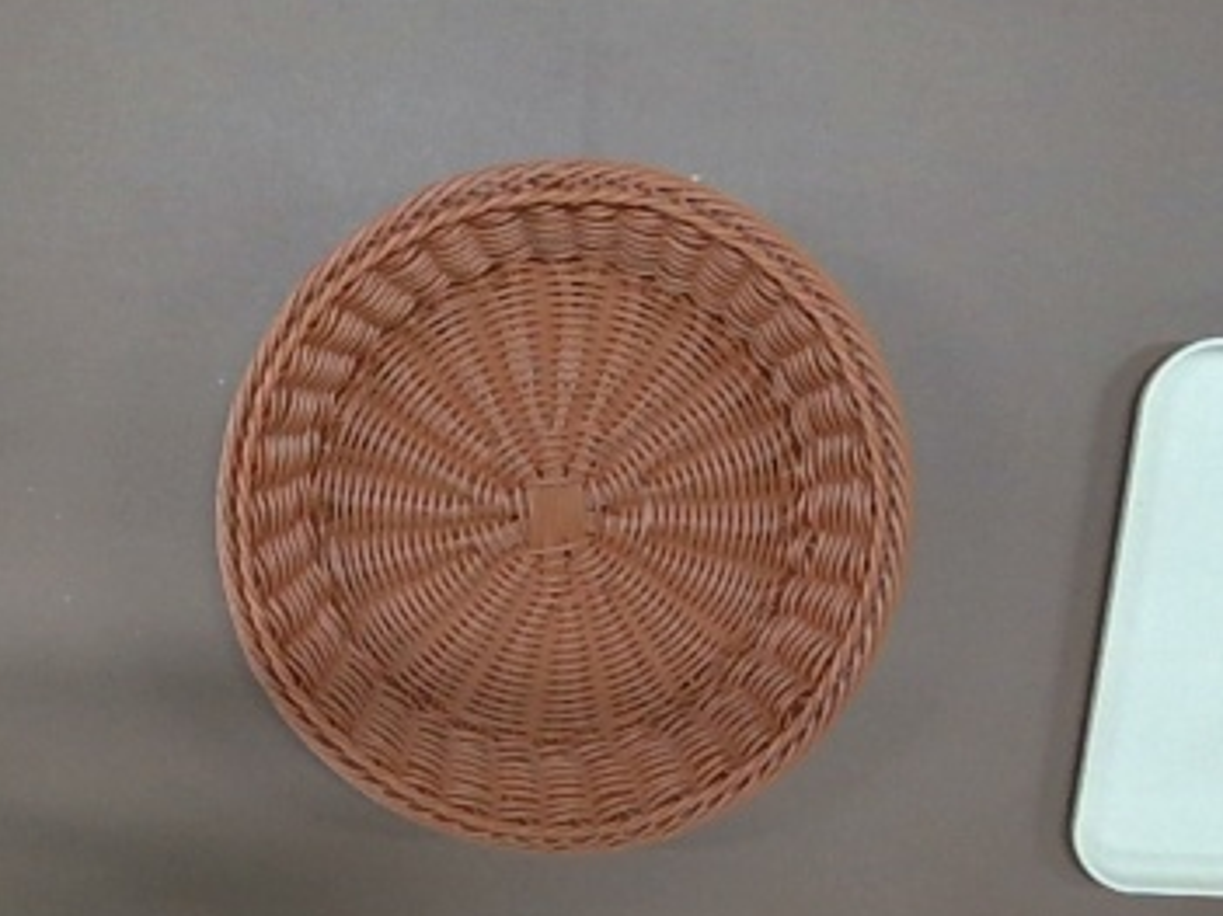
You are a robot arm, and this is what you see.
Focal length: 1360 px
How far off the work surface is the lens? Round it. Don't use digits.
Sixty-three centimetres
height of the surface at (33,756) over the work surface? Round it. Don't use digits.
Zero centimetres
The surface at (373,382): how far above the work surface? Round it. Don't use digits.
Two centimetres
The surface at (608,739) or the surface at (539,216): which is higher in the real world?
The surface at (539,216)
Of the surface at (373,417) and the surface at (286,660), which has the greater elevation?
The surface at (286,660)
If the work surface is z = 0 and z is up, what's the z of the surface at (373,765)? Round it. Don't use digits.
Five centimetres
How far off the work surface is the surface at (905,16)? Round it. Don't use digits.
Zero centimetres
